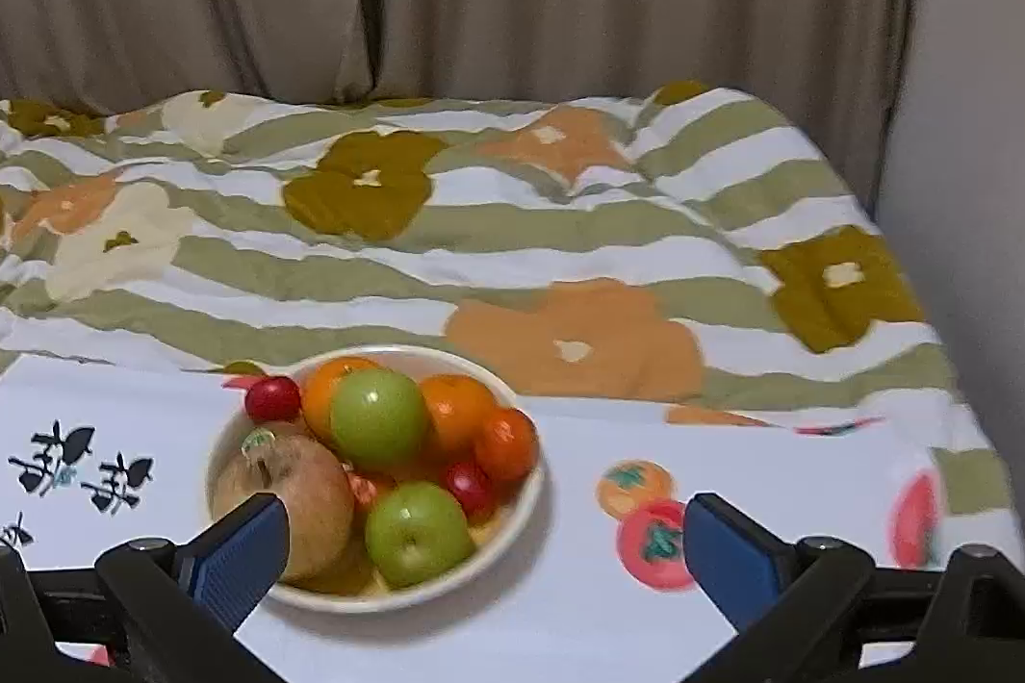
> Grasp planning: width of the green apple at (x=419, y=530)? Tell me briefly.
The green apple at (x=419, y=530): about 53 millimetres.
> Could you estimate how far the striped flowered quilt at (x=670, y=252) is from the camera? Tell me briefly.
Roughly 860 millimetres.
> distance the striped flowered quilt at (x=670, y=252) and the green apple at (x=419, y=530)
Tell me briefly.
Roughly 614 millimetres in a straight line.
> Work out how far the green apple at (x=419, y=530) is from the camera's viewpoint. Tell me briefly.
I'd estimate 342 millimetres.
